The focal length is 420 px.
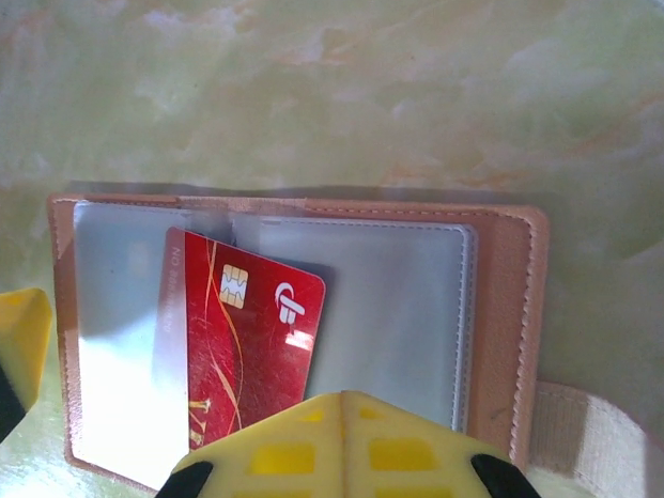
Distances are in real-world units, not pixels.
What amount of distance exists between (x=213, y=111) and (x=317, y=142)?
3.6 centimetres

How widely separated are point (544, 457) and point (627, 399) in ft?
0.078

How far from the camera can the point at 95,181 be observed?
0.148m

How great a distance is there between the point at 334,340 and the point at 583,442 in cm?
6.5

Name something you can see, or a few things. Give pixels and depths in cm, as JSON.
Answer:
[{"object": "red card", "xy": [244, 345], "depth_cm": 12.3}]

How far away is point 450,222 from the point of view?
0.337 ft

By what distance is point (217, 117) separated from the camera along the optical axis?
125 mm

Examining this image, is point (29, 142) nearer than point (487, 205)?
No

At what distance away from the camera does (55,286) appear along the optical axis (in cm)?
15.6

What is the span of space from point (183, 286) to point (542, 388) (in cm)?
10.4

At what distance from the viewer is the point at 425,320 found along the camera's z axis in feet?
0.353

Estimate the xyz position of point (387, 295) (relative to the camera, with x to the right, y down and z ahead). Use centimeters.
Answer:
(1.5, 1.2, 11.1)

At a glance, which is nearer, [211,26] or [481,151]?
[481,151]

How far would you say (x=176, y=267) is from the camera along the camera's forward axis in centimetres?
13.0

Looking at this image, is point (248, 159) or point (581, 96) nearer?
point (581, 96)

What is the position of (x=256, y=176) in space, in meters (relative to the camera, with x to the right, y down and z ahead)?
(-0.022, -0.021, 0.122)

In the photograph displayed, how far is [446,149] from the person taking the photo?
0.333 ft

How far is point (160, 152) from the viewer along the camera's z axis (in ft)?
0.443
